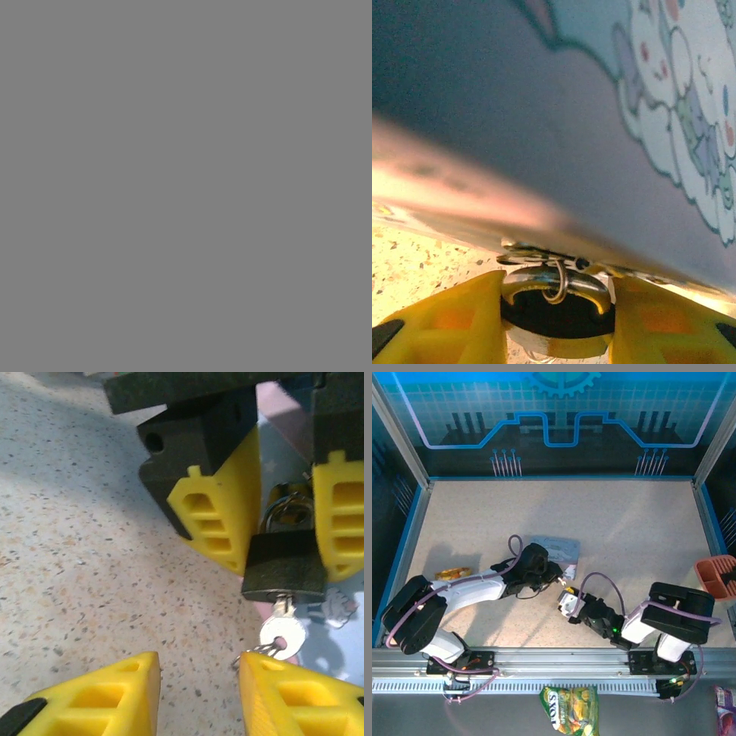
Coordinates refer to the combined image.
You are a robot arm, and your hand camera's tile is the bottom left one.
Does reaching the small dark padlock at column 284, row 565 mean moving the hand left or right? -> Right
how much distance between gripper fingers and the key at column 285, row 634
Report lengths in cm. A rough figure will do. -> Around 4 centimetres
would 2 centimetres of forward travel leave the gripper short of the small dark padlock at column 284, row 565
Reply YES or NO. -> YES
